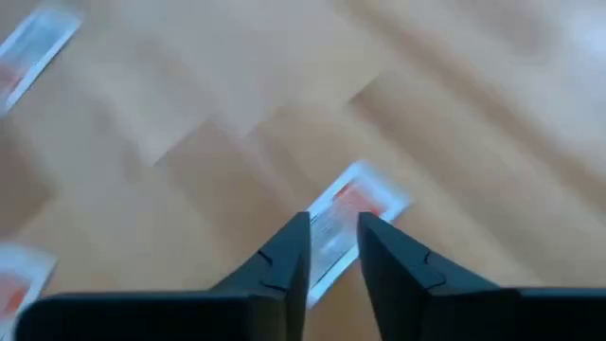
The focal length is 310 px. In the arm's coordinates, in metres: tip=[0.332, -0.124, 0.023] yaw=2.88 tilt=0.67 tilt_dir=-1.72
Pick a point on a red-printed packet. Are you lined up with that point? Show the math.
Red-printed packet: at (346, 217)
Spot straight below the gripper: (336, 235)
Gap right in the picture ≈ 0.005 m
Gap up in the picture ≈ 0.009 m
Picture right, in the arm's axes = (cos(yaw), sin(yaw)) = (cos(2.88), sin(2.88)) = (-0.966, 0.259)
Picture up, in the arm's axes = (-sin(yaw), cos(yaw)) = (-0.259, -0.966)
Move = gap right × picture right + gap up × picture up = 0.005 × (-0.966, 0.259) + 0.009 × (-0.259, -0.966) = (-0.007, -0.007) m
New position = tip + move = (0.332, -0.124) + (-0.007, -0.007) = (0.325, -0.131) m
Distance to move = √((-0.007)² + (-0.007)²) = 0.010 m
Lined up (within 0.02 m)? 0.010 < 0.02, so yes
